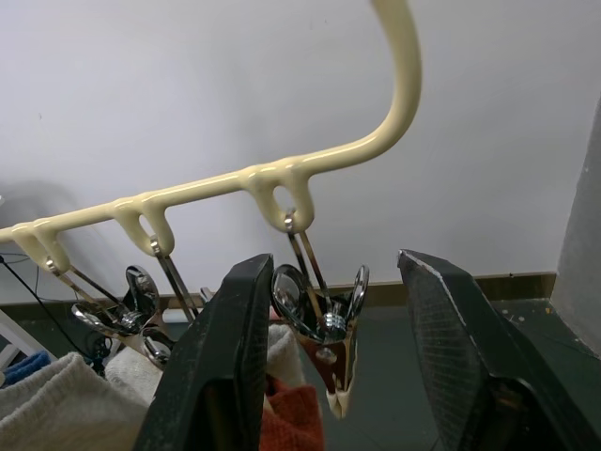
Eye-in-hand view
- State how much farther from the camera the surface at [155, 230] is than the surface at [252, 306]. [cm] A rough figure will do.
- ~10cm.
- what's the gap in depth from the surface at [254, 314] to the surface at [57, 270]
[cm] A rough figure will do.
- ~12cm.
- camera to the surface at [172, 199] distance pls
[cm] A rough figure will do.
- ~17cm.
